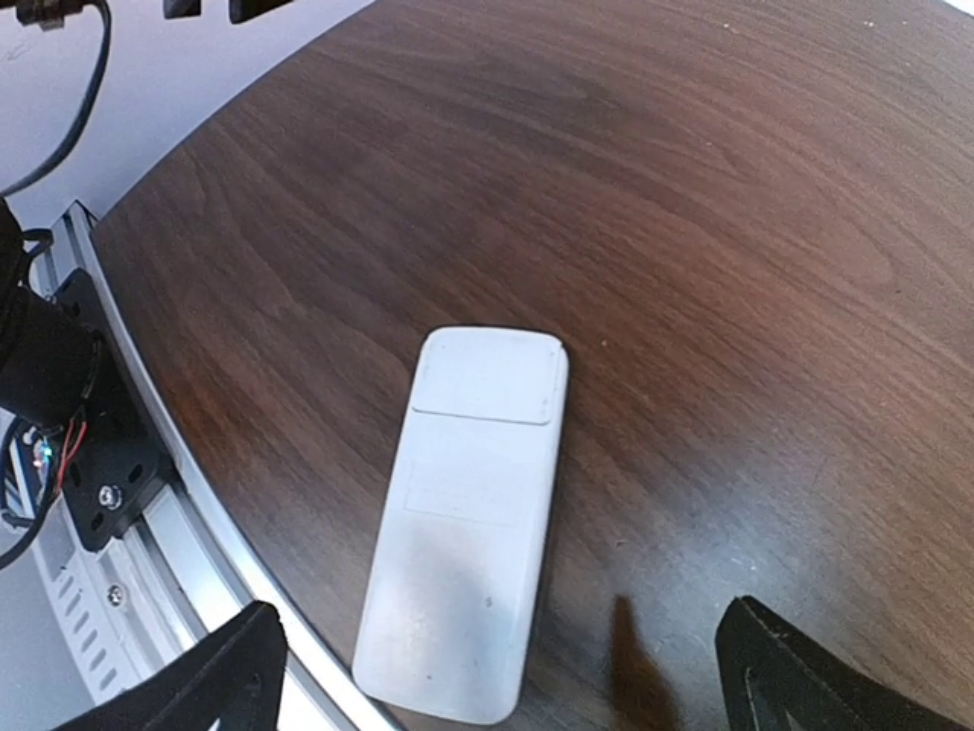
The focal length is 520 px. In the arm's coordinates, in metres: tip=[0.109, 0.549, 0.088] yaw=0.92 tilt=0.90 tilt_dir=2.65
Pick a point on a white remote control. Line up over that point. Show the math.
White remote control: at (442, 651)
Spot straight below the gripper: (546, 625)
Error right in the image ≈ -0.030 m
Error up in the image ≈ -0.007 m
Image right, in the arm's axes = (cos(yaw), sin(yaw)) = (cos(0.92), sin(0.92)) = (0.606, 0.796)
Image up, in the arm's axes = (-sin(yaw), cos(yaw)) = (-0.796, 0.606)
Move = error right · image right + error up · image up = -0.030 · (0.606, 0.796) + (-0.007) · (-0.796, 0.606) = (-0.013, -0.028) m
Goal = tip + move = (0.109, 0.549) + (-0.013, -0.028) = (0.096, 0.521) m
Length of the move = √((-0.013)² + (-0.028)²) = 0.031 m
Already lined up (within 0.02 m)? 0.031 ≥ 0.02, so no
